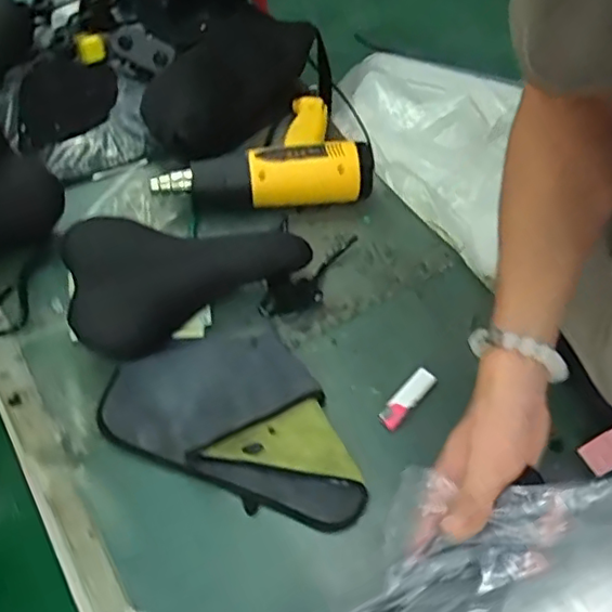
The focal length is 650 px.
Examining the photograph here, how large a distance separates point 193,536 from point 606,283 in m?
0.428

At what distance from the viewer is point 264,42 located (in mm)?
910

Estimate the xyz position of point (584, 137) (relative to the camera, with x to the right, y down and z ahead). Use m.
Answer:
(0.188, -0.114, 0.434)

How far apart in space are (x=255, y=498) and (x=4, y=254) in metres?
0.400

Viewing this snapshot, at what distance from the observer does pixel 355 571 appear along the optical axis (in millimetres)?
585

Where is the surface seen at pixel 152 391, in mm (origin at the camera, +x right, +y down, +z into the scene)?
(-155, 87, 656)

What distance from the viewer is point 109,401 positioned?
649 millimetres

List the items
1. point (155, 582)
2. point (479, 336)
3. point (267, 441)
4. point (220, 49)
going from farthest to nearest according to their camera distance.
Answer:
point (220, 49)
point (267, 441)
point (155, 582)
point (479, 336)

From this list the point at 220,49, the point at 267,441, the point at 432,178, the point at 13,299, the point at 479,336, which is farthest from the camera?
the point at 432,178

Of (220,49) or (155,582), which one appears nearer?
(155,582)

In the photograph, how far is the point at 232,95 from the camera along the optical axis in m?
0.862

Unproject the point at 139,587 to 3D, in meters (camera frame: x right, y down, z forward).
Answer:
(-0.148, 0.251, 0.574)

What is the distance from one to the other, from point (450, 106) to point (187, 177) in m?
0.815

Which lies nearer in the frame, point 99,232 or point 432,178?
point 99,232

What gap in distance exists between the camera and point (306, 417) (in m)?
0.653

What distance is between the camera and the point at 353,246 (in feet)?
2.583

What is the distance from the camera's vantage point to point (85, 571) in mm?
584

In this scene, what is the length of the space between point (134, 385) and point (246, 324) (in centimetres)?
14.3

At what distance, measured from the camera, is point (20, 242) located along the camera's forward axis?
755 millimetres

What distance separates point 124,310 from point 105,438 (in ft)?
0.428

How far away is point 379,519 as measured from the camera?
0.611 meters

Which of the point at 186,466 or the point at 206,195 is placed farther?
the point at 206,195

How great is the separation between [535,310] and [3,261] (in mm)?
588
